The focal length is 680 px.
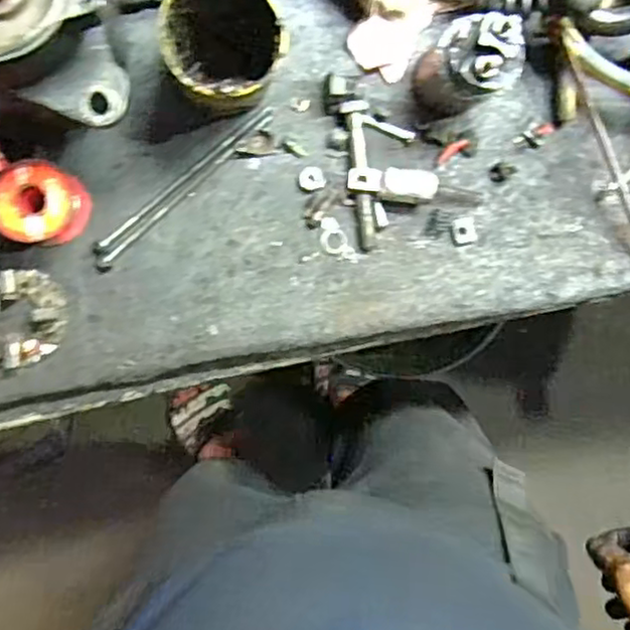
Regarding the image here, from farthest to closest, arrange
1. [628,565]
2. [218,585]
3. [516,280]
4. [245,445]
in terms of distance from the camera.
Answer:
1. [245,445]
2. [628,565]
3. [516,280]
4. [218,585]

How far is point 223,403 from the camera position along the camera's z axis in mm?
1208

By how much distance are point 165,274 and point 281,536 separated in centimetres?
20.7

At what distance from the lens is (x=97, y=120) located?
36.7 cm

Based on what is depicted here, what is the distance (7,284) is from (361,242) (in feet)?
0.839

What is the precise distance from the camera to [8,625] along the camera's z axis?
1283 millimetres

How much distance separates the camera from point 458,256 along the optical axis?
1.727 feet

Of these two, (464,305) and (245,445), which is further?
(245,445)

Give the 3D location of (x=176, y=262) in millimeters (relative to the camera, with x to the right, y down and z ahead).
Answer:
(-104, -41, 504)

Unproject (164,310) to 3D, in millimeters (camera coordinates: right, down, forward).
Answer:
(-112, -5, 504)

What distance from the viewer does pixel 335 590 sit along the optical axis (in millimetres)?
484

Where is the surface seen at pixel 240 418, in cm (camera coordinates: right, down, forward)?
(-13.2, 17.3, 121.7)

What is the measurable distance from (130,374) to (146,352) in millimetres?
19

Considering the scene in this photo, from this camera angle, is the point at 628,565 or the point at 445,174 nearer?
the point at 445,174

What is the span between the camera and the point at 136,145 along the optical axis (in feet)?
1.614

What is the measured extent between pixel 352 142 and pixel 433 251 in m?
0.104

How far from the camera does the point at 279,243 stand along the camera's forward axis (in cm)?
51.3

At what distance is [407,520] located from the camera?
0.547m

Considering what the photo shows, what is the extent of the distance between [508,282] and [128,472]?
0.903 meters

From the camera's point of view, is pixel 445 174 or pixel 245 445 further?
pixel 245 445

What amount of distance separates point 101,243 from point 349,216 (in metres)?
0.184

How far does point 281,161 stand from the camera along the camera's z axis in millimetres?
504

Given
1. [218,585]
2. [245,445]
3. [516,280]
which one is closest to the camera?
[218,585]
